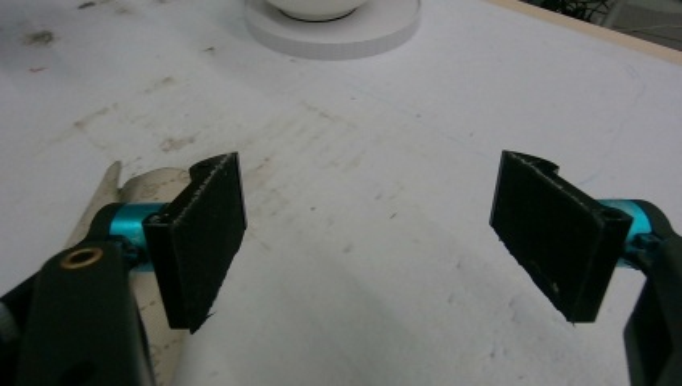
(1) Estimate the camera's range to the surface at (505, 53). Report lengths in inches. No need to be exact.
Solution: 12 in
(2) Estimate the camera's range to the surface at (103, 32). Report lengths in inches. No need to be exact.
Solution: 12 in
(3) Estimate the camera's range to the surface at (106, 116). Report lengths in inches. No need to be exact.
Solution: 10 in
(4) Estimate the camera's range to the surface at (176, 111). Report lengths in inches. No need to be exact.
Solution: 10 in
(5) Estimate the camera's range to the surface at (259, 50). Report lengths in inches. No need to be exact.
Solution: 12 in
